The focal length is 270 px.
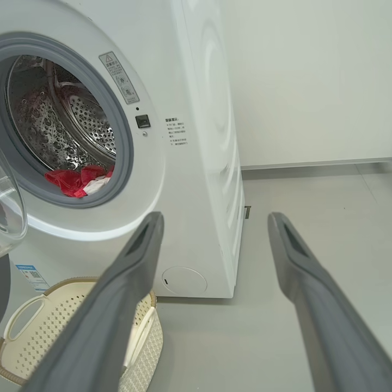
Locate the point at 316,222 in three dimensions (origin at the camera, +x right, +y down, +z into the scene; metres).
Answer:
(0.348, 0.078, 0.759)

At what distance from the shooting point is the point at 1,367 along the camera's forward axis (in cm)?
39.2

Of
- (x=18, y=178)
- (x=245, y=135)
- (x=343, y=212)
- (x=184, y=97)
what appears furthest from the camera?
(x=245, y=135)

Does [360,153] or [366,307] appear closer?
[366,307]

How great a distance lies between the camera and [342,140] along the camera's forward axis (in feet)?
3.086

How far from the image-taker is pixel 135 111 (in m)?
0.421

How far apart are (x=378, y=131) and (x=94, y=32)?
89.7 centimetres

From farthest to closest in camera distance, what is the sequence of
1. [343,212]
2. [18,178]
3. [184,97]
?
[343,212] > [18,178] > [184,97]

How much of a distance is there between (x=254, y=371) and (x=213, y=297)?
0.580 feet

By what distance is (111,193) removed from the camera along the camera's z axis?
0.491 meters

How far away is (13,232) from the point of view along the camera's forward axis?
357mm

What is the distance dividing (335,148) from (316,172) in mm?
108

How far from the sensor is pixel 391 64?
0.767 m

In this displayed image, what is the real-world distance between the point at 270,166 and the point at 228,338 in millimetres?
710

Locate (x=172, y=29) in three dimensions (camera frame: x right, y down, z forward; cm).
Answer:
(-2.9, -20.5, 34.7)

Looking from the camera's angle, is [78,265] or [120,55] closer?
[120,55]

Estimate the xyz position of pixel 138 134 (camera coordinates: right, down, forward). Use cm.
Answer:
(-9.2, -9.6, 43.6)

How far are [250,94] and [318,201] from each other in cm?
43.1

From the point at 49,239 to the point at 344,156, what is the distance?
97.6 centimetres

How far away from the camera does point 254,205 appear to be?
3.150 feet

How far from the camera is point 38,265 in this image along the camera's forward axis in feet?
2.267

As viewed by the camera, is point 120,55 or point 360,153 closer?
point 120,55

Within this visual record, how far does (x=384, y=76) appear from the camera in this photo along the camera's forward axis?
2.600 feet
